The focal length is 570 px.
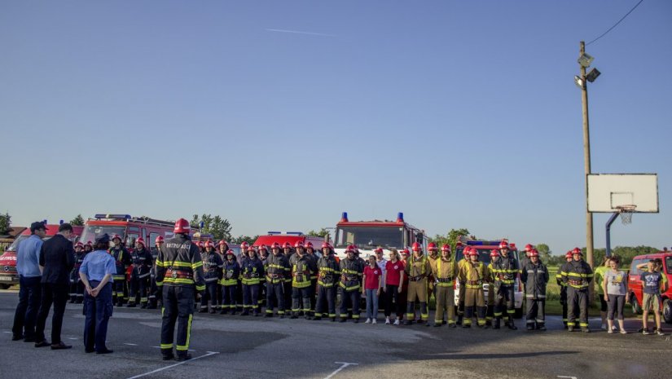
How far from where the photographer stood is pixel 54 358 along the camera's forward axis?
8.52 meters

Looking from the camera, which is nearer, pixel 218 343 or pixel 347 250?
pixel 218 343

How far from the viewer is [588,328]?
531 inches

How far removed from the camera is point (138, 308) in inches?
649

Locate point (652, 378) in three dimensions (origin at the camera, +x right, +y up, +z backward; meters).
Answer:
(4.54, -2.71, -8.20)

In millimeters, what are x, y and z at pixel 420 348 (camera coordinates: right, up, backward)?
(1539, -2886, -10398)

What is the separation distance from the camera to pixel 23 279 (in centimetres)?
986

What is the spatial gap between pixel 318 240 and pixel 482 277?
891 cm

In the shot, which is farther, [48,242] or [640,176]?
[640,176]

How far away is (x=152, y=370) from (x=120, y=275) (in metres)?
9.68

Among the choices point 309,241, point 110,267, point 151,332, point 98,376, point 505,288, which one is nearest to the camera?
point 98,376

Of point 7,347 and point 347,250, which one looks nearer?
point 7,347

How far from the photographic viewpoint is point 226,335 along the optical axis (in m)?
11.3

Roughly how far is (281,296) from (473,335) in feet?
17.7

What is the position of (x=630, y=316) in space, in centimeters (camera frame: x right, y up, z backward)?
(904, -390, -1755)

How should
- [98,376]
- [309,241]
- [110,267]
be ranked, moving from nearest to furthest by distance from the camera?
[98,376], [110,267], [309,241]

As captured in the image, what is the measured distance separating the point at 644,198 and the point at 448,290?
10894 mm

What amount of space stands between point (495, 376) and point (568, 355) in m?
2.55

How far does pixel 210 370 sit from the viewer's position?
7902mm

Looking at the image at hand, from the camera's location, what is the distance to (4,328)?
11.4 metres

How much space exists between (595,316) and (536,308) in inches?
196

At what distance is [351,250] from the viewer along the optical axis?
14703 millimetres

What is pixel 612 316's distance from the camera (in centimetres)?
1339
